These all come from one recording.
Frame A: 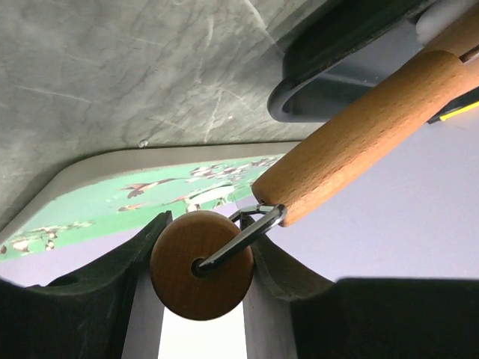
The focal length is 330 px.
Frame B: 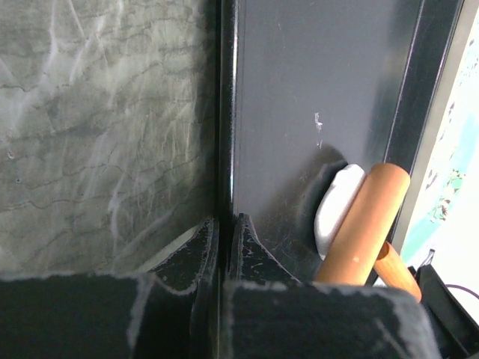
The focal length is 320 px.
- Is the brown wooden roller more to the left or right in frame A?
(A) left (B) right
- (B) right
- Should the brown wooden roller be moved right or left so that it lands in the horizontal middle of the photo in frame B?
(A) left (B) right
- (A) left
